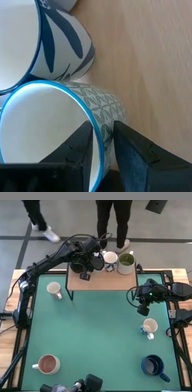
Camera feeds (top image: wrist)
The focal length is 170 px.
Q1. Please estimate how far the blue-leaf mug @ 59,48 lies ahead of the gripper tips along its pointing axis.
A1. approx. 2.8 cm

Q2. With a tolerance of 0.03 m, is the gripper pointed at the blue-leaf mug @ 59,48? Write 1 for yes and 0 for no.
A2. 0

